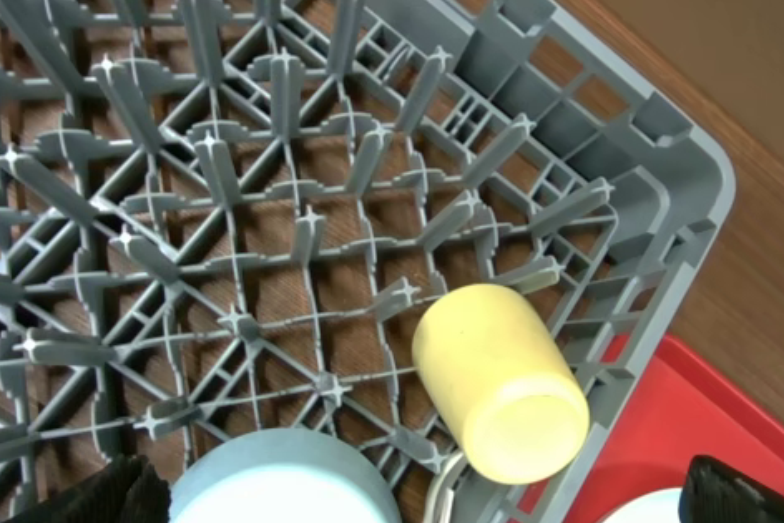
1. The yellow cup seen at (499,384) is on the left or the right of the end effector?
right
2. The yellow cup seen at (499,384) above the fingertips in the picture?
yes
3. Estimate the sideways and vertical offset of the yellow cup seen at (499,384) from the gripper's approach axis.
1.2 inches to the right, 2.4 inches down
